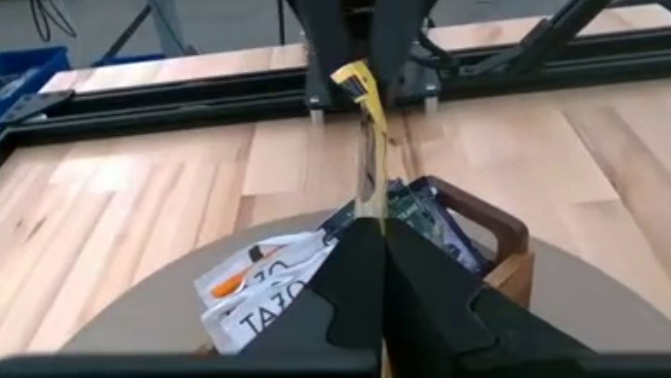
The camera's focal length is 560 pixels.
Q1. What is the depth value of the point at <301, 249> in millimeters?
A1. It's roughly 276 mm from the lens.

Q2. What is the depth value of the point at <319, 18> in millimeters?
A2. It's roughly 134 mm from the lens.

Q3. What is the depth value of the point at <639, 142> in millimeters?
A3. It's roughly 442 mm from the lens.

Q4. What is the depth value of the point at <221, 168> in millimeters?
A4. It's roughly 482 mm from the lens.

Q5. What is the depth value of the point at <459, 44> in millimeters?
A5. It's roughly 616 mm from the lens.

